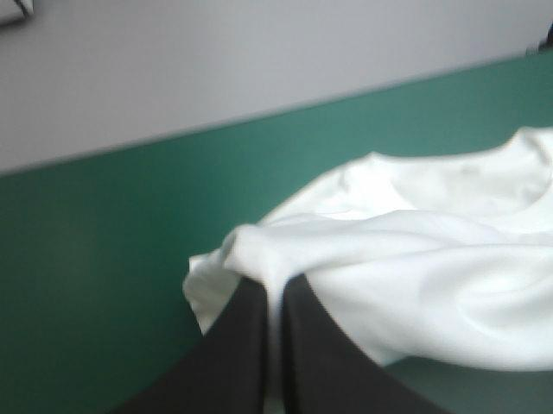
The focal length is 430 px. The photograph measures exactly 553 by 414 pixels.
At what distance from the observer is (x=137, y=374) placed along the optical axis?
1.087 feet

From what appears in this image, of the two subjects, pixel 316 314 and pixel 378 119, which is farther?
pixel 378 119

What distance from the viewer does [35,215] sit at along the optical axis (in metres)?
0.410

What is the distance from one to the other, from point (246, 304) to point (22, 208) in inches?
15.65

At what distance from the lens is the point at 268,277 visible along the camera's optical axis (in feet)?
0.352

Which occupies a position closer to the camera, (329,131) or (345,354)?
(345,354)

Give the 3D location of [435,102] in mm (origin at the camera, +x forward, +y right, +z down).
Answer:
(433, 164, -85)

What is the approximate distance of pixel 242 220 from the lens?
39.2 cm

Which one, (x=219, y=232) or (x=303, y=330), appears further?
(x=219, y=232)

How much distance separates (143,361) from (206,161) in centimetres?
19.2

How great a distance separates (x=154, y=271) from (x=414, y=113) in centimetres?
29.5

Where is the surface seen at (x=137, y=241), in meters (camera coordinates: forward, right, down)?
(0.389, -0.123, 0.050)

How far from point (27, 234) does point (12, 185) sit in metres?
0.063

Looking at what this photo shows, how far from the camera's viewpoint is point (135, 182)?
424 mm

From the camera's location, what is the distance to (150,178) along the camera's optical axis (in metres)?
0.425

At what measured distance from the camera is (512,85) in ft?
1.411

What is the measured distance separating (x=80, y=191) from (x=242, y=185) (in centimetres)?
15.9

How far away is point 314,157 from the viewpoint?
16.74 inches

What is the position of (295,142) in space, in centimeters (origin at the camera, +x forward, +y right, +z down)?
(43.6, 2.3, -4.4)

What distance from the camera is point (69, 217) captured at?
40.6 centimetres

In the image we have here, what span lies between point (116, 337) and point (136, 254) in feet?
0.233
